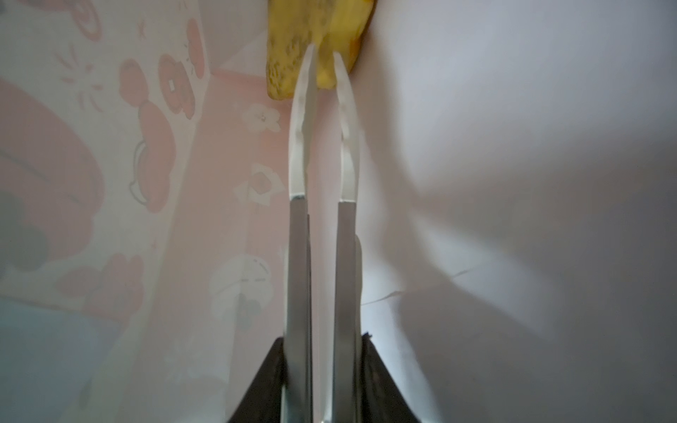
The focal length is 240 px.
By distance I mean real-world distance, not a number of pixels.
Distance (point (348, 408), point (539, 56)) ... 10.9 cm
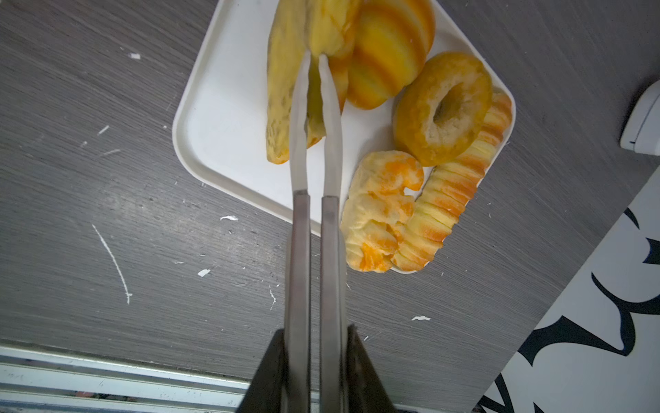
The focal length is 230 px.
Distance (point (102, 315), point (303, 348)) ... 25.1 cm
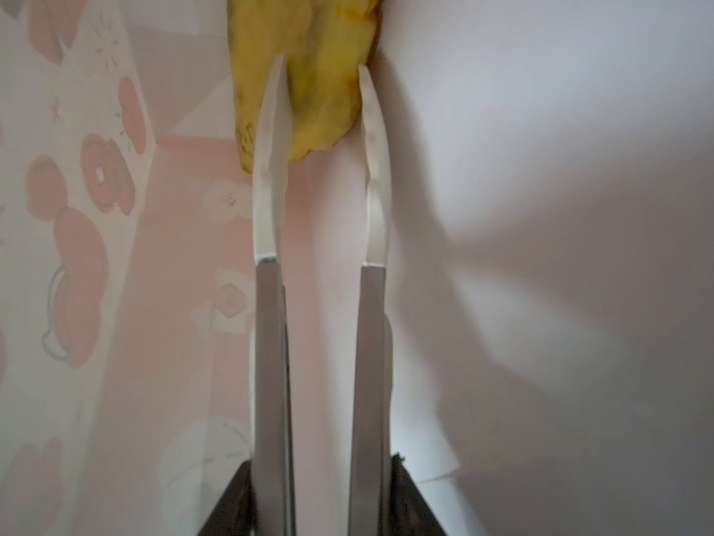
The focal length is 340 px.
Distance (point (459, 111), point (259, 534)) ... 10.6 cm
